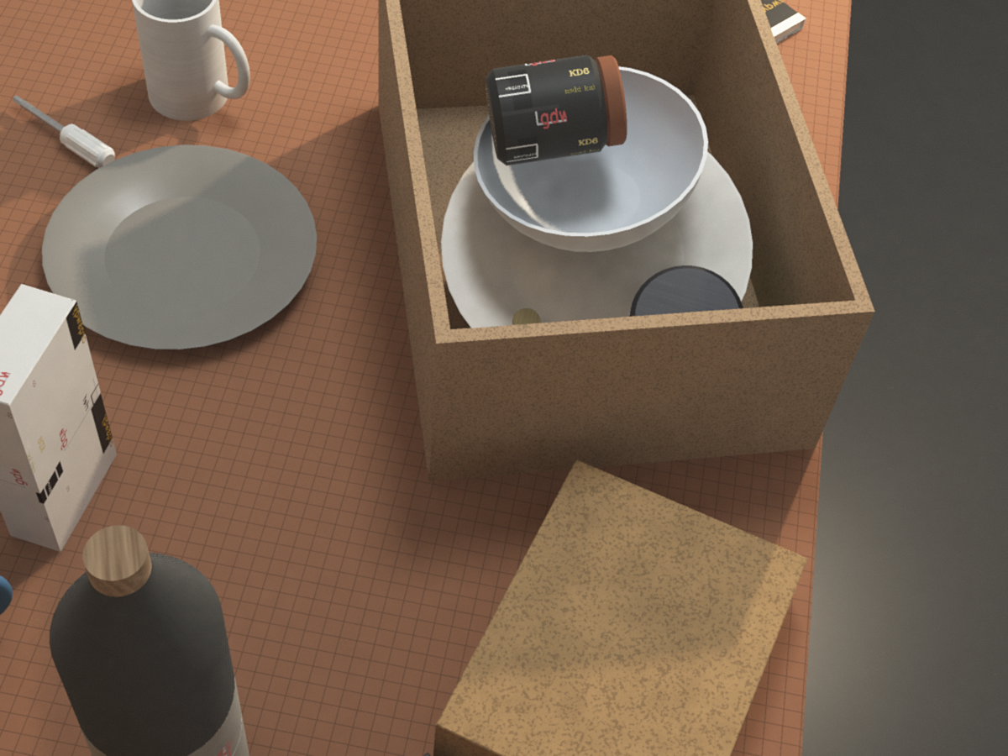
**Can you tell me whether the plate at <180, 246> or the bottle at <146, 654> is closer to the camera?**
I'd say the bottle.

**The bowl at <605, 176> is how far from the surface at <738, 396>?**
23.2 centimetres

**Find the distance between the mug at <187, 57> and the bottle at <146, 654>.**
Close to 66.5 centimetres.

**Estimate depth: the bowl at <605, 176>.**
Roughly 119.2 centimetres.

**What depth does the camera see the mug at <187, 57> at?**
Roughly 124.7 centimetres.

